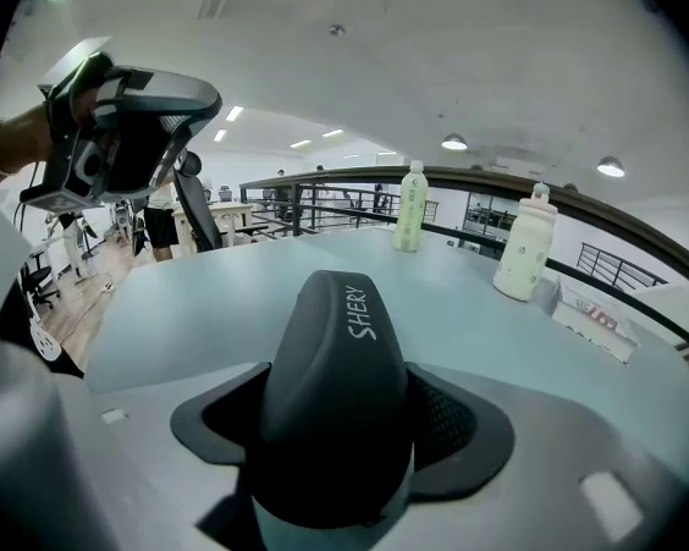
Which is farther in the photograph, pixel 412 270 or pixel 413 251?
pixel 413 251

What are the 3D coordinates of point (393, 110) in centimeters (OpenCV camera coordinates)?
(110.4, -354.3, 310.6)

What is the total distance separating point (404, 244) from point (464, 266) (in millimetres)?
156

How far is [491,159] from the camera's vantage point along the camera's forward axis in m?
4.300

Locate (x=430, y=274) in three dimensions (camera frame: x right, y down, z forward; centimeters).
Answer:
(16.7, -0.2, 34.1)

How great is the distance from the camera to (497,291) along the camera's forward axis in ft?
0.955

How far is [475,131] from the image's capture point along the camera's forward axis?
11.332 ft

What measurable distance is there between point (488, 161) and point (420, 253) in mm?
6882

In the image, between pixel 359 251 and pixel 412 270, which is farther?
pixel 359 251

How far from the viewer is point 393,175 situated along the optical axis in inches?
29.41

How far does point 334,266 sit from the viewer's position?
13.38 inches

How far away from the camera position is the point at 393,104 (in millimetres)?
2943

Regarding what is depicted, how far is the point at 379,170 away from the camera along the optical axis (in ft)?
2.617

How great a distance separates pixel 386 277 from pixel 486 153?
6909 millimetres

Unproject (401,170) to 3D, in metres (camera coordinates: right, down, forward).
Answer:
(0.251, -0.457, 0.723)

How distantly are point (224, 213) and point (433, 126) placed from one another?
5187 millimetres

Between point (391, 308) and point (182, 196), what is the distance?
94.9 cm

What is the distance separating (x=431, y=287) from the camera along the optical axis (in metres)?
0.287

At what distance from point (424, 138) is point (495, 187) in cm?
542.0

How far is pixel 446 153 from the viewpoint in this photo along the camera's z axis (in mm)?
4945

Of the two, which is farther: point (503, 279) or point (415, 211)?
point (415, 211)
